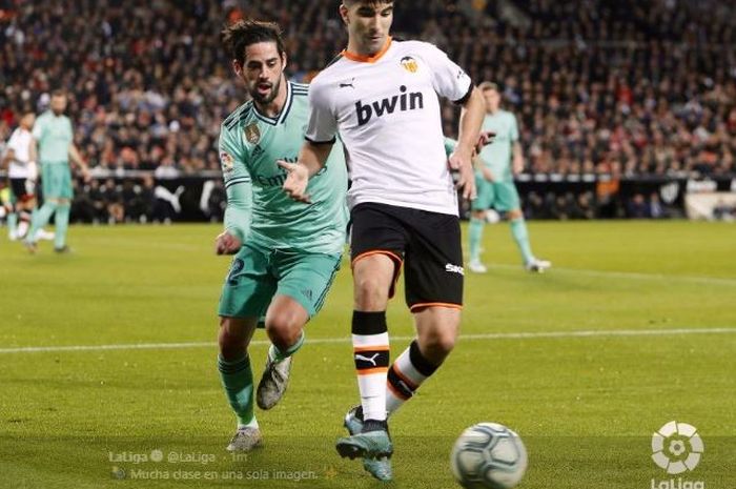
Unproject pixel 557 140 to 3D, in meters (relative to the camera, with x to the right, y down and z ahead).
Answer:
(5.09, -2.79, 79.75)

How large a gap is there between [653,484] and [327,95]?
2.79 meters

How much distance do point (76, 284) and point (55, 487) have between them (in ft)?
75.7

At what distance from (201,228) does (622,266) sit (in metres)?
22.5

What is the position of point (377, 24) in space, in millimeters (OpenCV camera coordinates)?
(49, -1075, 14531)

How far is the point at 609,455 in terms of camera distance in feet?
48.5

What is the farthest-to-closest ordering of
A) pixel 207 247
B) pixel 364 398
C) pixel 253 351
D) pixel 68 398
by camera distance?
pixel 207 247
pixel 253 351
pixel 68 398
pixel 364 398

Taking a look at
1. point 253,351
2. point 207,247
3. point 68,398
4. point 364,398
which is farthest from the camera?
point 207,247

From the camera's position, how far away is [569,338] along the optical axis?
84.7 feet

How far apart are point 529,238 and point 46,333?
102ft

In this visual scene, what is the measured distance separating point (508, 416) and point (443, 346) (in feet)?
10.1

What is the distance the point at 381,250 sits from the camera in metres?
14.4

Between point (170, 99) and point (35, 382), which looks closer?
point (35, 382)

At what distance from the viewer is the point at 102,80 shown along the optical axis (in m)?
75.8

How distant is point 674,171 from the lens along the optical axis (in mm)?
78125

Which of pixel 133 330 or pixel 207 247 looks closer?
pixel 133 330

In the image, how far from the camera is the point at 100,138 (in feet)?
228

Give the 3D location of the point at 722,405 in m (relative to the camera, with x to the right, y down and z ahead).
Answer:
(2.17, 0.99, 18.20)

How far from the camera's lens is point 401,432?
16.4 meters

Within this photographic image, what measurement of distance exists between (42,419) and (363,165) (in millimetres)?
3206

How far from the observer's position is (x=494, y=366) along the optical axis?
2222cm

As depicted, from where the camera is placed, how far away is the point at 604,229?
6337 cm

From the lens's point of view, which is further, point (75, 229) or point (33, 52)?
point (33, 52)
